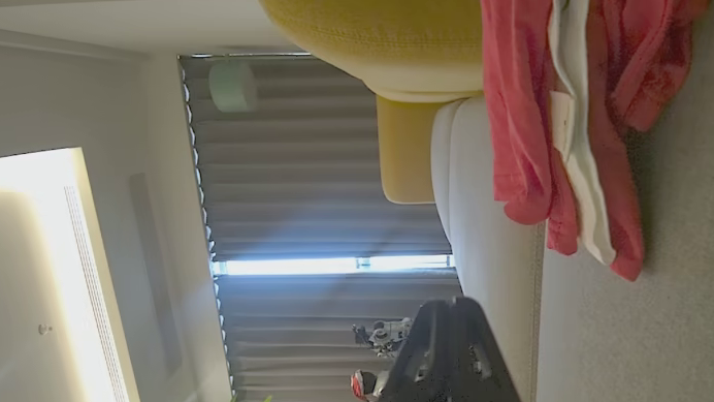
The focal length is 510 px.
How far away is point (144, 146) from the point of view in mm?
3877

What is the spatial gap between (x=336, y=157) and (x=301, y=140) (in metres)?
0.28

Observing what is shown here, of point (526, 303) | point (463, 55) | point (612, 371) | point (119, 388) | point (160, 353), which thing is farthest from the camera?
point (160, 353)

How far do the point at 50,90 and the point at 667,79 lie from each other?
3323mm

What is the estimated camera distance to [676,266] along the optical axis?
0.629 feet

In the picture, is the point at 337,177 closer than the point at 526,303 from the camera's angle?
No

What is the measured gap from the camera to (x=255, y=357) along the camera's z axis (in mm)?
4311

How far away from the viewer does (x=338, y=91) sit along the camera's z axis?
12.719 feet

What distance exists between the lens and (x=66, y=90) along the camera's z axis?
3.13 m

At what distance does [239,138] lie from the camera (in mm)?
4018

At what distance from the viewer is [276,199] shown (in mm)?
4073

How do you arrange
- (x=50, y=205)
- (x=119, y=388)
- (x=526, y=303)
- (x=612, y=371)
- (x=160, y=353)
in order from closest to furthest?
(x=612, y=371), (x=526, y=303), (x=50, y=205), (x=119, y=388), (x=160, y=353)

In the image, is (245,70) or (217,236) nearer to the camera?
(245,70)

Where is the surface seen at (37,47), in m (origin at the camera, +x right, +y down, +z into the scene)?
(-1.519, -0.725, 2.825)

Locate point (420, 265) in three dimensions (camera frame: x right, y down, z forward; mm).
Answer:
(505, 508, 4035)

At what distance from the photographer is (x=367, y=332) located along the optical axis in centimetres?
386.9

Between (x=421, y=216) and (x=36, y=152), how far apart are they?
7.806 feet

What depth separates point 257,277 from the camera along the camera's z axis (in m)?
4.19

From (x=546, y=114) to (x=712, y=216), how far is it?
0.09m

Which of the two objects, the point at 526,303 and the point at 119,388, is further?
the point at 119,388

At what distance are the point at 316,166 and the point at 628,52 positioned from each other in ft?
12.56

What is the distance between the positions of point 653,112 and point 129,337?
377.8 centimetres

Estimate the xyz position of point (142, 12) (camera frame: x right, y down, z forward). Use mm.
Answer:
(-792, -697, 2183)
